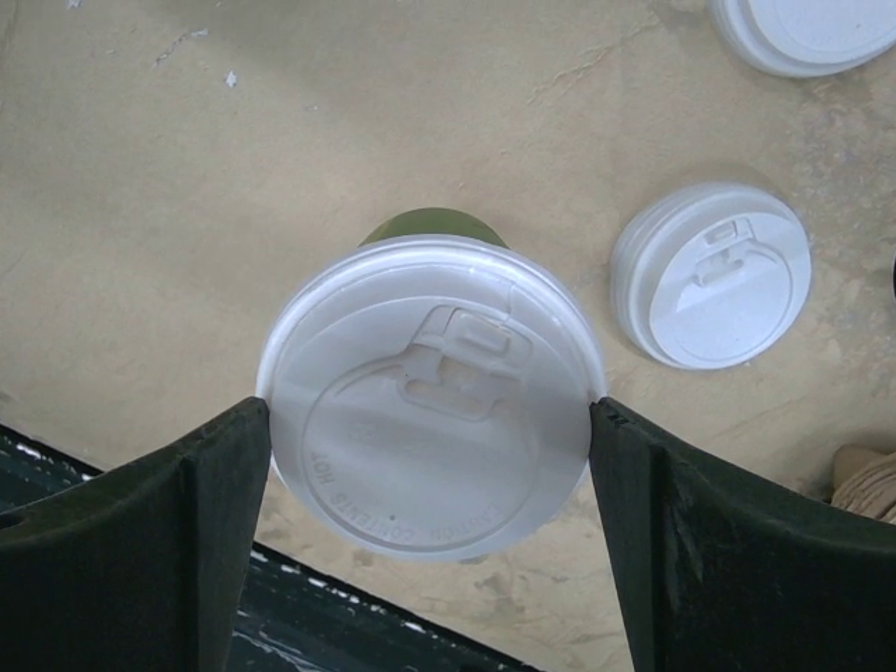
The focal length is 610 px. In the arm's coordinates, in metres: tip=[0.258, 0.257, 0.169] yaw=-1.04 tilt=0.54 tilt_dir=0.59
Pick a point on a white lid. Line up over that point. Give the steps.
White lid: at (434, 378)
Going straight down, the gripper lands at: (428, 408)
Offset right in the image ≈ 0.001 m
Offset up in the image ≈ 0.010 m
Image right, in the arm's axes = (cos(yaw), sin(yaw)) = (cos(-1.04), sin(-1.04)) = (0.506, -0.862)
Image up, in the arm's axes = (-sin(yaw), cos(yaw)) = (0.862, 0.506)
Move = offset right × image right + offset up × image up = 0.001 × (0.506, -0.862) + 0.010 × (0.862, 0.506) = (0.009, 0.004) m
New position = tip + move = (0.258, 0.257) + (0.009, 0.004) = (0.267, 0.261) m
Distance to move = √(0.009² + 0.004²) = 0.010 m
Already lined up (within 0.02 m)? 0.010 < 0.02, so yes
